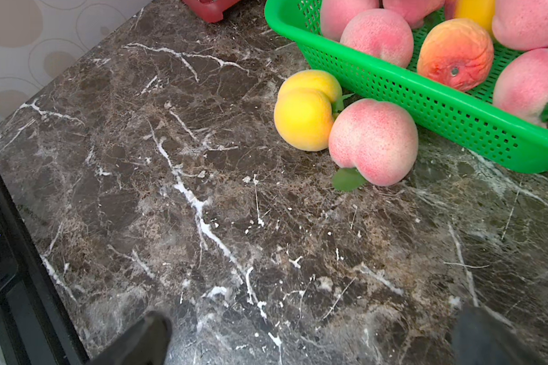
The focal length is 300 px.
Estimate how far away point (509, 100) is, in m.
0.270
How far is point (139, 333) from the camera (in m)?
0.081
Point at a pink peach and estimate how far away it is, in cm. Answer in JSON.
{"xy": [374, 131], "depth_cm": 25.9}
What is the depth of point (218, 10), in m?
0.511
